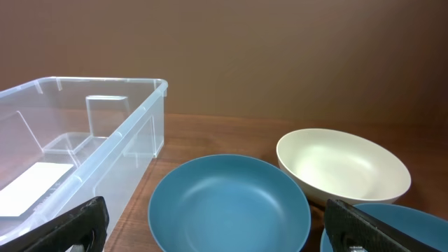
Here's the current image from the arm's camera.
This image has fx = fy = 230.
Query: Tool tip moves 0.4 m along its heading. Still short of the blue bowl seen at <229, 204> afterwards? Yes or no?
Result: No
Query: Side offset from my fingertips to the blue bowl seen at <229, 204>? Round it.
Result: Right: 0.01 m
